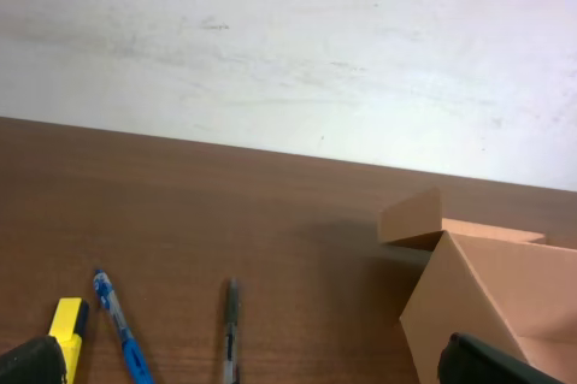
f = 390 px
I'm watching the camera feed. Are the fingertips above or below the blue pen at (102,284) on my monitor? below
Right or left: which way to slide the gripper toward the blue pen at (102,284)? left
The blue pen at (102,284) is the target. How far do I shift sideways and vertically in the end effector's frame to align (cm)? left by 12.9 centimeters and down by 12.1 centimeters
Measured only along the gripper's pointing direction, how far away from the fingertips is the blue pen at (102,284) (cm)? ~19.6 centimeters
